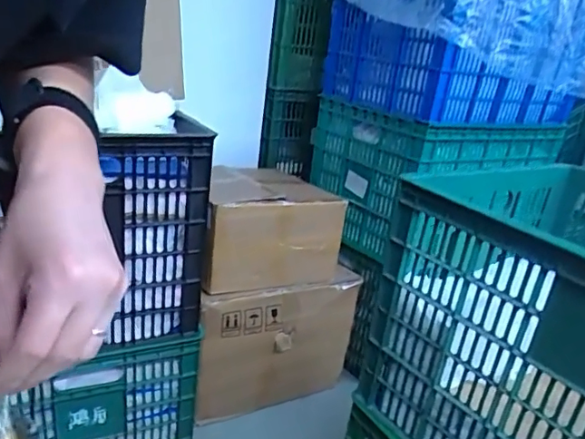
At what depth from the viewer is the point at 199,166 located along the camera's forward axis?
94.7 centimetres

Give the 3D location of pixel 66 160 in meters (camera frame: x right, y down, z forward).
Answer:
(-0.147, -0.037, 0.353)

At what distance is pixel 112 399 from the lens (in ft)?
3.36

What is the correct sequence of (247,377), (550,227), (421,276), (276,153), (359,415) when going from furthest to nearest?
(276,153), (247,377), (550,227), (359,415), (421,276)

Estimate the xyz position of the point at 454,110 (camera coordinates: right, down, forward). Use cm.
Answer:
(39.9, -26.2, 141.2)

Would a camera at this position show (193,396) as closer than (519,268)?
No

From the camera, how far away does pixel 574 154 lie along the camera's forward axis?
8.146 feet

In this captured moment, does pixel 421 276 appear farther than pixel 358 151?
No

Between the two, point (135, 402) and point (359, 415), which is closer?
point (359, 415)

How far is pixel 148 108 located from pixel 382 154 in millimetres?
682

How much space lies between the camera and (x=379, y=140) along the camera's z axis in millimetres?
1493

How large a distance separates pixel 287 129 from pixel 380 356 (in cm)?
104.7

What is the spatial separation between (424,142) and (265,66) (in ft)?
1.84

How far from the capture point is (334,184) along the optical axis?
166.3cm

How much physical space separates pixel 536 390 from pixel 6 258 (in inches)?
24.51

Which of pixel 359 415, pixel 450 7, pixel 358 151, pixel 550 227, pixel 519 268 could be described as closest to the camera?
pixel 519 268

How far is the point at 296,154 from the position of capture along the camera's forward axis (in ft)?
5.92

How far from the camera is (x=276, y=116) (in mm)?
1753

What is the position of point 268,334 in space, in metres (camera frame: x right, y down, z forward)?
(-0.065, 0.300, 1.372)

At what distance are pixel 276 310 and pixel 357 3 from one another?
81.3 cm

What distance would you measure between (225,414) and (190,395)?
334 mm

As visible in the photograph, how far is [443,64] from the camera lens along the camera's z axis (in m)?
1.32

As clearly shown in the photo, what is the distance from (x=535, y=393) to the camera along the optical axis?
66.9 centimetres
